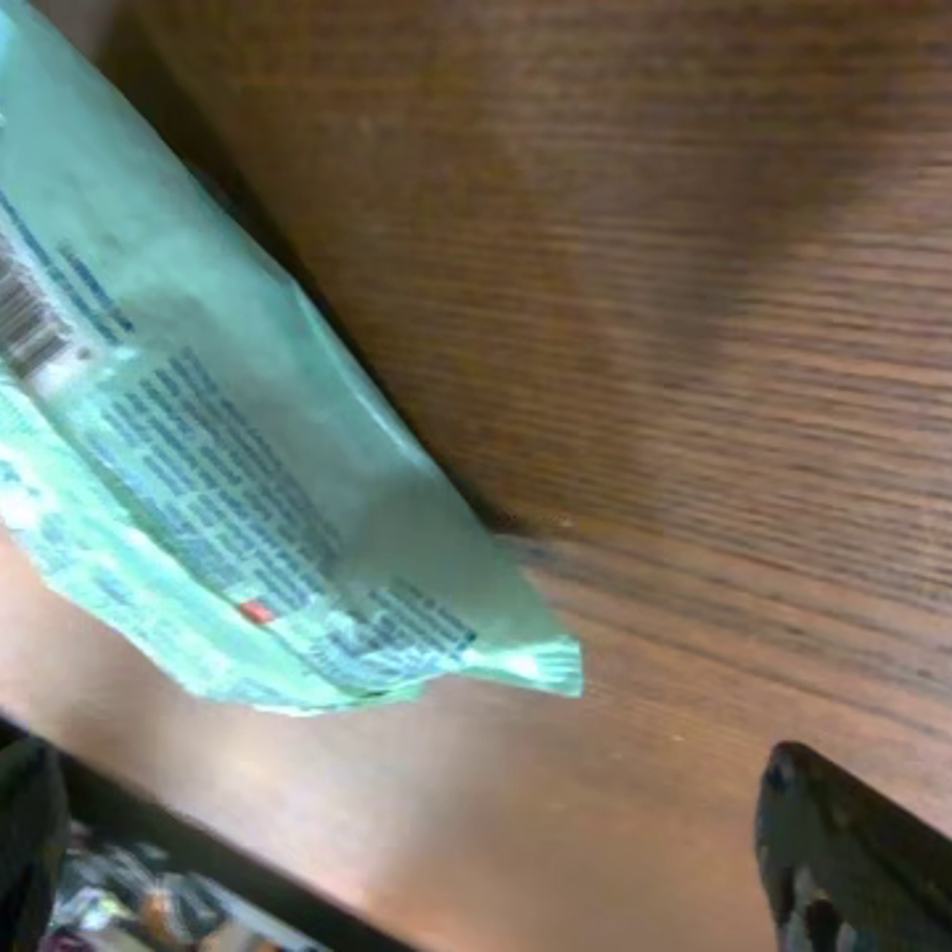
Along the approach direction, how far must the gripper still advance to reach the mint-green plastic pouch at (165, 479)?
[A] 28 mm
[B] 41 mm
A

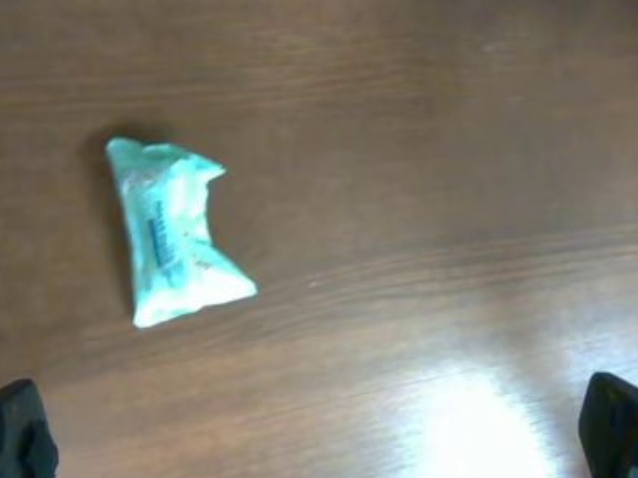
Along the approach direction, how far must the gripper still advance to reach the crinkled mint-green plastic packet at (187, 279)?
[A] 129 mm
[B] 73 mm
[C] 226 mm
C

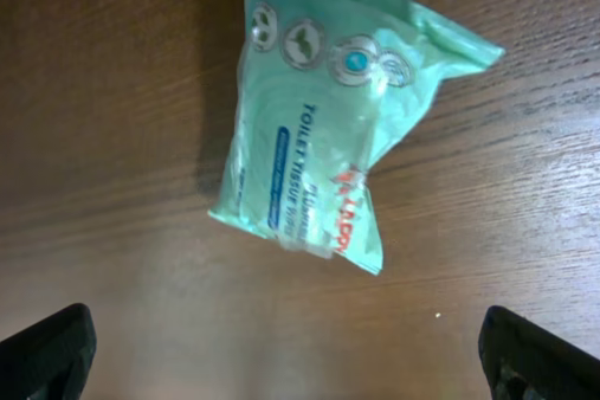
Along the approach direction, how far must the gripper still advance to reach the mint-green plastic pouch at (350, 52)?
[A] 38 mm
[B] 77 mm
A

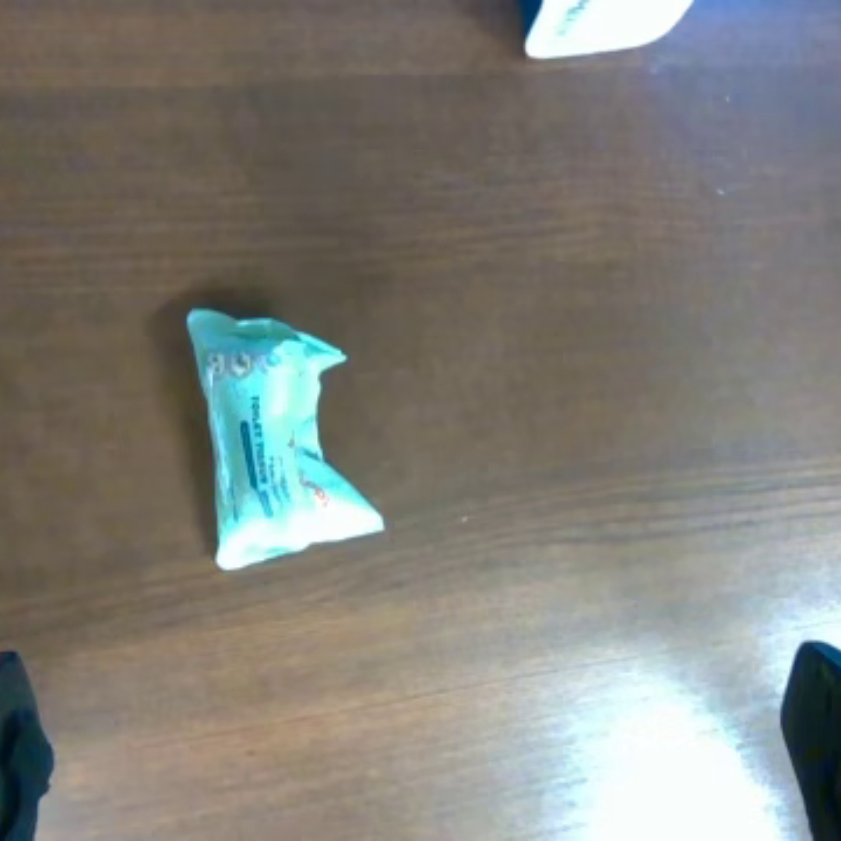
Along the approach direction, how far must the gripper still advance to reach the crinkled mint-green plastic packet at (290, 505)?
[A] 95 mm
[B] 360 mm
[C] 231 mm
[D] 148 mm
C

